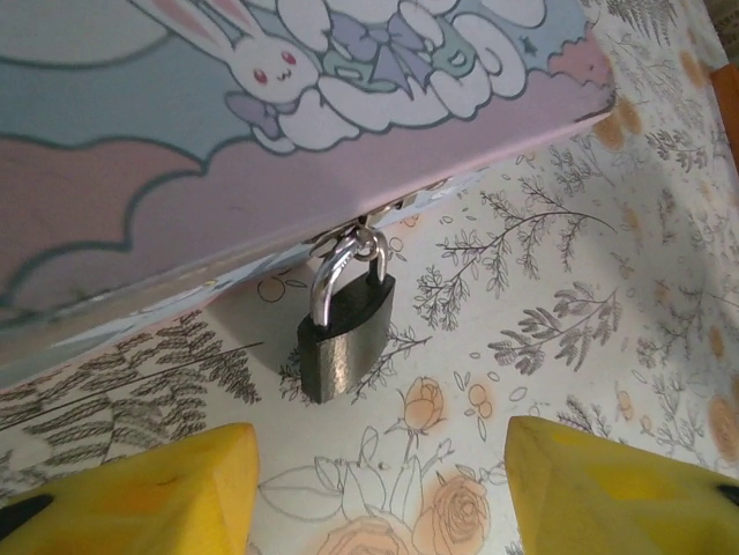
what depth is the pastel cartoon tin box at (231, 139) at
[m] 0.059
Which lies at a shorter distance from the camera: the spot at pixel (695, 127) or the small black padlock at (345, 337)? small black padlock at (345, 337)
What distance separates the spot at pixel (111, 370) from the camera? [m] 0.108
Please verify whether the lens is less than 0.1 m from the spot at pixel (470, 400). no
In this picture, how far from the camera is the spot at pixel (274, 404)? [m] 0.127
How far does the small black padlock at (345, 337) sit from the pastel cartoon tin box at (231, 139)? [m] 0.066
